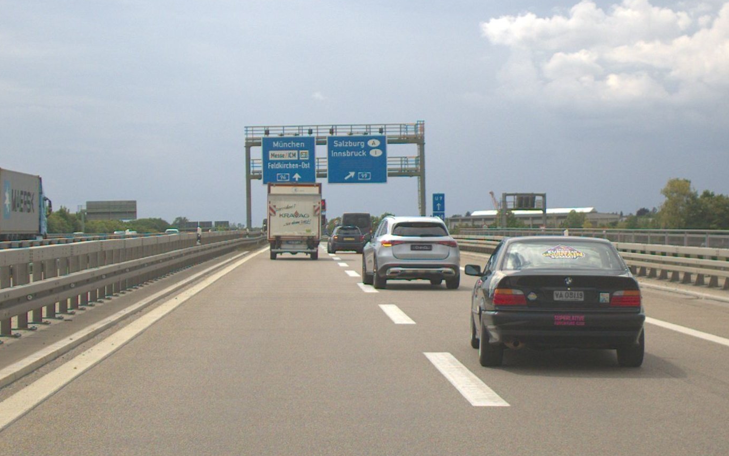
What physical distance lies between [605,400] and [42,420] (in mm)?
4789

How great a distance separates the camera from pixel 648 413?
14312 millimetres

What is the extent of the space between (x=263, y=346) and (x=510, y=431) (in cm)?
897

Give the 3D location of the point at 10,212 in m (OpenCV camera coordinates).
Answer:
(-15.20, -0.65, 77.80)

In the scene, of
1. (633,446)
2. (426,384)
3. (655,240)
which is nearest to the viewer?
(633,446)

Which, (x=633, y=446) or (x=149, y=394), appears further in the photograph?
(x=149, y=394)

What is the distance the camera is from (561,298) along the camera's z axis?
1714 centimetres

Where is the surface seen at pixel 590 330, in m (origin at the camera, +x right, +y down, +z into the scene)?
(2.12, 0.96, 17.12)

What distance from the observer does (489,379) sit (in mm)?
17222

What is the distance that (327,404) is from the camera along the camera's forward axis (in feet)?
48.5

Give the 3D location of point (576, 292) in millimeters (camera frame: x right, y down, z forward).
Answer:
(1995, 604, 17188)

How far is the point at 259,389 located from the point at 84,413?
256 cm

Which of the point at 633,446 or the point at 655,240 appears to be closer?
the point at 633,446

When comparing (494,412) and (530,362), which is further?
(530,362)

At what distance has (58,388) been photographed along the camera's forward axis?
1617 centimetres

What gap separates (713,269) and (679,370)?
814 inches

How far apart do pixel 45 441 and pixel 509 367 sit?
657cm

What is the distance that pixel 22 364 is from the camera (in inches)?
699

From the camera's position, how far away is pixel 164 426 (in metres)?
13.2

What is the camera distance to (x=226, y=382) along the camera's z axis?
16785 millimetres

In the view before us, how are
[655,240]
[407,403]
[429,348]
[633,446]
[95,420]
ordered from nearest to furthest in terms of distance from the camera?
[633,446], [95,420], [407,403], [429,348], [655,240]

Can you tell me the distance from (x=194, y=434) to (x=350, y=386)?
155 inches

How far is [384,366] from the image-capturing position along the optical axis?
1858 centimetres
